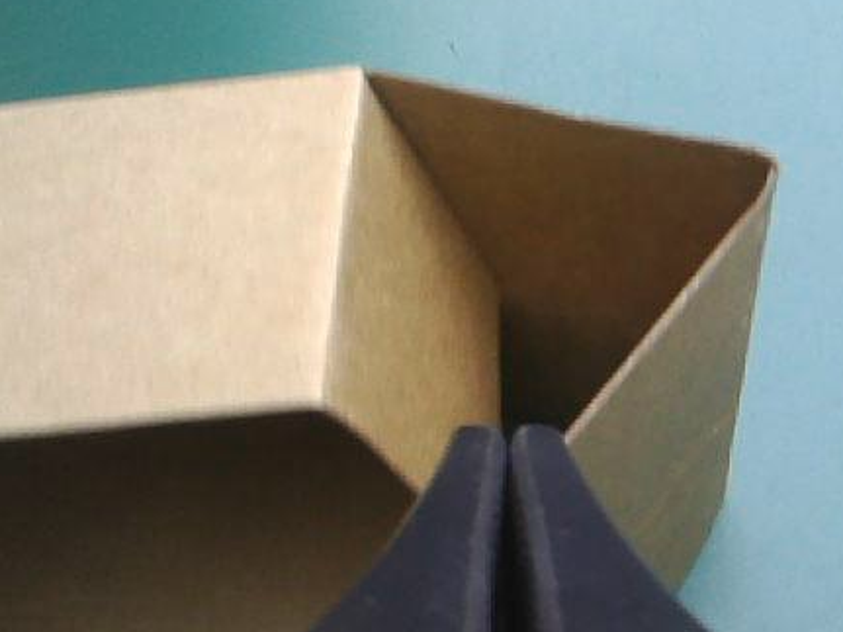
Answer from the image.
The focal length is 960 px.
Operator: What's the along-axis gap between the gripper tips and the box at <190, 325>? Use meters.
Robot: I'd say 0.08 m.
